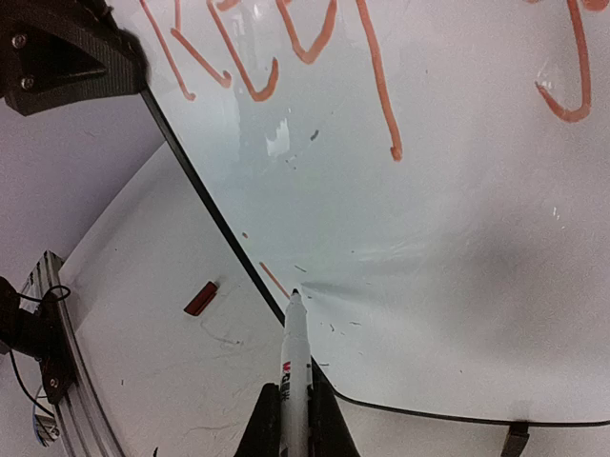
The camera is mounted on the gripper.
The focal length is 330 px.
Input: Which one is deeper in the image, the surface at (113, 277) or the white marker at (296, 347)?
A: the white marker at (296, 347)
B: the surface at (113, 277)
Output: B
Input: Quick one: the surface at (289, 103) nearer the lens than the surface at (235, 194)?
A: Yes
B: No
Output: A
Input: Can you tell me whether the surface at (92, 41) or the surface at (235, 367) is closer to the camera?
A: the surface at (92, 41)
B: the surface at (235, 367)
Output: A
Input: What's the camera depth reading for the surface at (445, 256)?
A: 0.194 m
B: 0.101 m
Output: B
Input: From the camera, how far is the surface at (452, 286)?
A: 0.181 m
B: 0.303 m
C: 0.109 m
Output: C
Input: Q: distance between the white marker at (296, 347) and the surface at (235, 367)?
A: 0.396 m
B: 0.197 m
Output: B
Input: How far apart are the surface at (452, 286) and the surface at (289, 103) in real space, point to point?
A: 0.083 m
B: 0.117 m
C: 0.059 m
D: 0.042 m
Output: A
